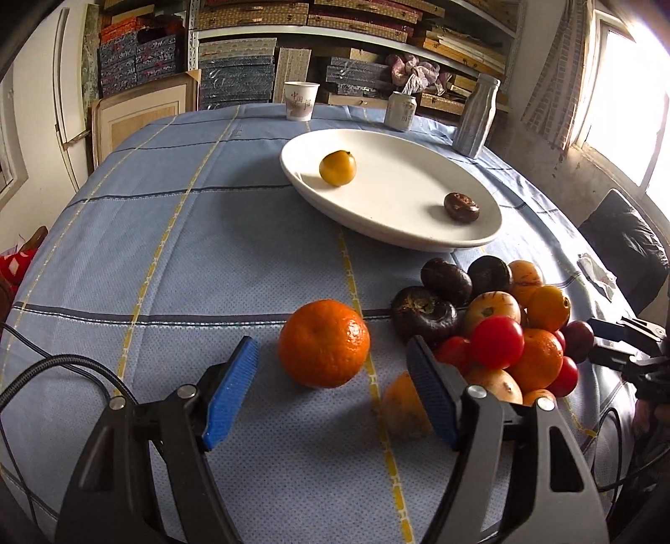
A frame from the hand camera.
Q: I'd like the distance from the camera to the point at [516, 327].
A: 11.1 cm.
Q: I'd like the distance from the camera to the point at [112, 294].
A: 14.5 cm.
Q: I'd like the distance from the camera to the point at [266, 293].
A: 17.1 cm.
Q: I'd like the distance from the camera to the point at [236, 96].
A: 102.4 cm.
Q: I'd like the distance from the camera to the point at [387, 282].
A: 19.3 cm.
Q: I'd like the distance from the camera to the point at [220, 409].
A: 7.1 cm.
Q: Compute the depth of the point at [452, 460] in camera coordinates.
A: 10.5 cm.
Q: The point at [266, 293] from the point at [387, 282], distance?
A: 9.0 cm.
